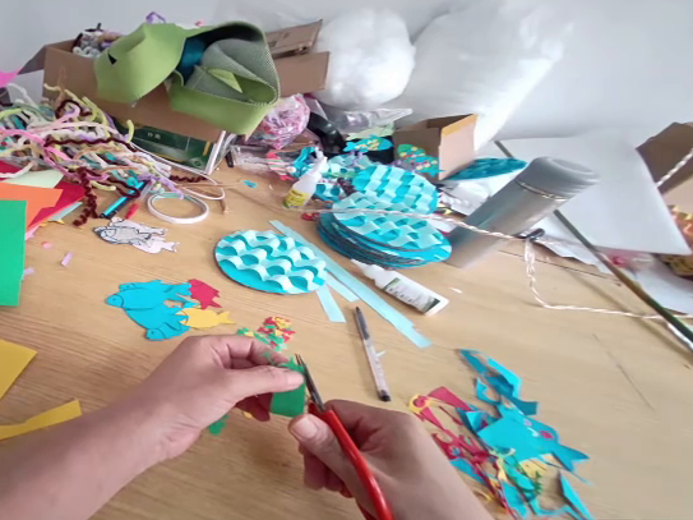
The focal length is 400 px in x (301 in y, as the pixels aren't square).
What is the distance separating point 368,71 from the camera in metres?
0.864

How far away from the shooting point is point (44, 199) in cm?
40.3

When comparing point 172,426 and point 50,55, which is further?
point 50,55

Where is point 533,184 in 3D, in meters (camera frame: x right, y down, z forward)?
(0.203, -0.122, 0.612)

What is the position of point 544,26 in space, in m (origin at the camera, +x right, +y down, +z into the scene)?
(0.333, -0.566, 0.921)

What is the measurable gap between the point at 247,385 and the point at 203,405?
30mm

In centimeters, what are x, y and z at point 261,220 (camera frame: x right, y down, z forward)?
(-11.5, -7.6, 59.5)

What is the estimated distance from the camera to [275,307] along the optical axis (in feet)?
1.494

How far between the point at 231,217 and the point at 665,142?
3.084ft

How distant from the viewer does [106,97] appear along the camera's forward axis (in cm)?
39.9

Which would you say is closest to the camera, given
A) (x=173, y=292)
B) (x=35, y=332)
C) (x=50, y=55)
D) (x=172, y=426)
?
(x=172, y=426)

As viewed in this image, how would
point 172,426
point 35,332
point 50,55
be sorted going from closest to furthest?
point 172,426 → point 35,332 → point 50,55

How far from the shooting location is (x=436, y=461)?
27.1 cm

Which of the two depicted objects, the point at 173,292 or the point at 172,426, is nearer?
the point at 172,426

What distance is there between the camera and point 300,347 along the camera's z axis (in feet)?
1.391

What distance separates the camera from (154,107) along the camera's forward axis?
1.740 feet

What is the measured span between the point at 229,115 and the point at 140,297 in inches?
11.97

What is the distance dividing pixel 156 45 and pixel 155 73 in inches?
1.66

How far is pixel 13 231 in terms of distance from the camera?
1.107ft

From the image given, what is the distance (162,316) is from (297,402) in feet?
0.571

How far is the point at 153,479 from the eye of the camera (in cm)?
26.1

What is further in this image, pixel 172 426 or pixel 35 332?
pixel 35 332

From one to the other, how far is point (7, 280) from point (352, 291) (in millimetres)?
392
